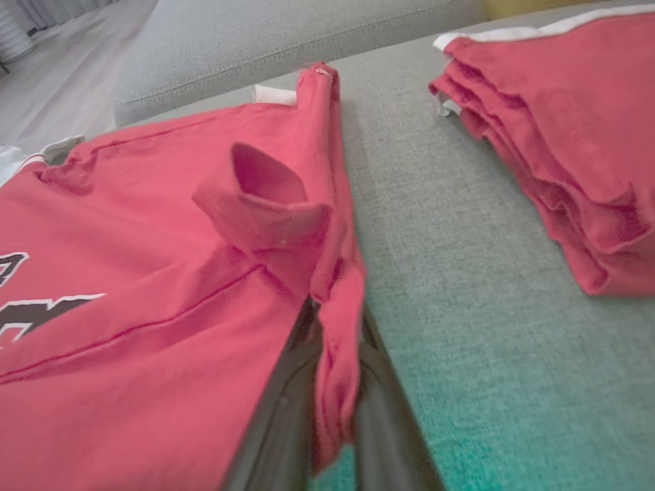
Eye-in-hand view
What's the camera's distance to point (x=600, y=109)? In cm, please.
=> 12.7 centimetres.
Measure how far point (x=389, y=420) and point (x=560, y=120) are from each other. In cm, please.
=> 13.0 centimetres.
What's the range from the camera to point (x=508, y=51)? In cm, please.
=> 16.7 centimetres.
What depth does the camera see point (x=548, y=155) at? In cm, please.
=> 13.0 centimetres.
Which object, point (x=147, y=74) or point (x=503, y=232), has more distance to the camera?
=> Point (x=147, y=74).
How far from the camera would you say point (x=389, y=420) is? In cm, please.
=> 5.9 centimetres.
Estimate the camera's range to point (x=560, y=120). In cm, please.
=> 12.8 centimetres.
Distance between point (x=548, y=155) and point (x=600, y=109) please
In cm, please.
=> 2.5 centimetres.
